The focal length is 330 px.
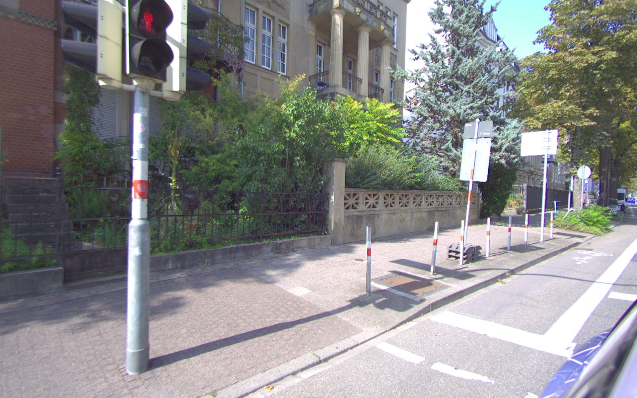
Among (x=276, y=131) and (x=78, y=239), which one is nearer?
(x=78, y=239)

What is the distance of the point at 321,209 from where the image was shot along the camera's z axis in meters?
7.84

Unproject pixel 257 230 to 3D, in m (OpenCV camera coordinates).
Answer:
(-1.15, 0.69, 6.65)

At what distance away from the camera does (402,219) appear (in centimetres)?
1037

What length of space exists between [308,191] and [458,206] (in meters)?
8.45

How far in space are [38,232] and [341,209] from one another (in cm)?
602

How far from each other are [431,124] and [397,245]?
6825mm

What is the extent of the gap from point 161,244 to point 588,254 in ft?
33.6

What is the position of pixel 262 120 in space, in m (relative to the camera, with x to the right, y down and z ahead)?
(-1.33, -1.85, 8.50)

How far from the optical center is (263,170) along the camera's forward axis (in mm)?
6758

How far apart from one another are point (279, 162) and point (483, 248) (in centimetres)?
567

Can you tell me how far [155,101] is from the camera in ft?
8.87

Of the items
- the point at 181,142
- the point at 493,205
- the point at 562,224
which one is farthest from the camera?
the point at 493,205

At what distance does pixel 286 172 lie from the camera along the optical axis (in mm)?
7165

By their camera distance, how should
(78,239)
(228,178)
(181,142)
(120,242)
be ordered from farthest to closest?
(228,178) → (181,142) → (78,239) → (120,242)

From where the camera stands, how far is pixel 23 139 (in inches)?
322

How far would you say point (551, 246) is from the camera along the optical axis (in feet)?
31.4

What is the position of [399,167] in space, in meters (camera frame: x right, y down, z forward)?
(2.60, -0.81, 10.04)

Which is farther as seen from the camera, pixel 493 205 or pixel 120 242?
pixel 493 205

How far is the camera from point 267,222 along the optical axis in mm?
7231

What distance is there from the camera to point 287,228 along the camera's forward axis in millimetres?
7288

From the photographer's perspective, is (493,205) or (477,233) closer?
(477,233)

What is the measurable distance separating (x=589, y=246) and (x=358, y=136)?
26.7ft
